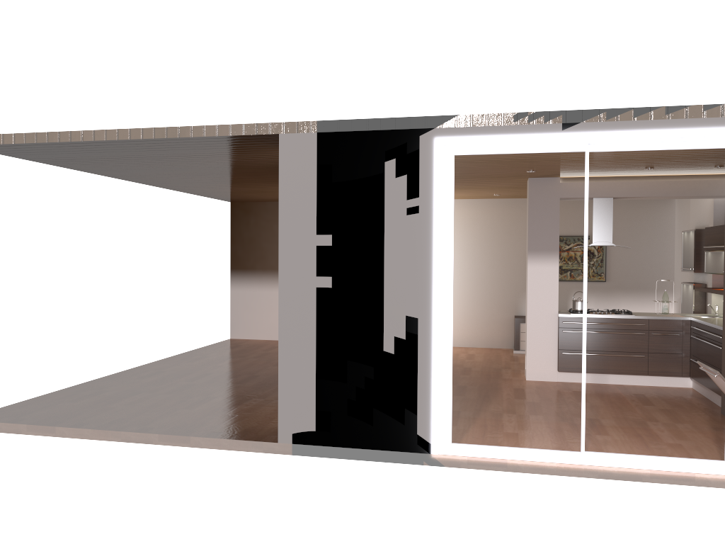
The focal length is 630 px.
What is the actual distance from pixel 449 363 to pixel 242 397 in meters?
3.03

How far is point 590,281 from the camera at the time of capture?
1097cm

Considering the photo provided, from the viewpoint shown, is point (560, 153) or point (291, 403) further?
point (560, 153)

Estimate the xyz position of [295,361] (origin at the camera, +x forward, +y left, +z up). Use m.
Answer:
(5.46, 0.58, -0.78)

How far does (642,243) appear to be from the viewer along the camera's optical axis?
10800mm

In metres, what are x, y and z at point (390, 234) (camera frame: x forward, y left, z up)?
(5.26, -0.23, 0.31)

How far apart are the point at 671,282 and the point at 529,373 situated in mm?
4009

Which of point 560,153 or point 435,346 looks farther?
point 560,153

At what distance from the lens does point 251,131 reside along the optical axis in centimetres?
550

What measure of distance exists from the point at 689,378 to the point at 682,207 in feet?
11.4

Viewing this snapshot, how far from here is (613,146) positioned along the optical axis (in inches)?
194

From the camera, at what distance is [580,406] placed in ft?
22.8

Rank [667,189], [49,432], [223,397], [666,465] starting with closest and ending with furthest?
[666,465] < [49,432] < [223,397] < [667,189]

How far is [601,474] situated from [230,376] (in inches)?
203

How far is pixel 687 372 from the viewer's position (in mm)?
7904

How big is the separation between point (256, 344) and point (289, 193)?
6.66m

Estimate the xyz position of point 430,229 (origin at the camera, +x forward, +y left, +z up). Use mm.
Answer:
(5188, -559, 354)

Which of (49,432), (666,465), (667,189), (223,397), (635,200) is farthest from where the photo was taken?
(635,200)

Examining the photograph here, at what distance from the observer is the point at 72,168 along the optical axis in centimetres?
769

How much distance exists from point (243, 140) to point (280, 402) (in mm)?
2398

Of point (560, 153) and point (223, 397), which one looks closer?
point (560, 153)

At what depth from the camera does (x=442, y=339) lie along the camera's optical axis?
519cm

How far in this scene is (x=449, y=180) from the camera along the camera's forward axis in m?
5.17
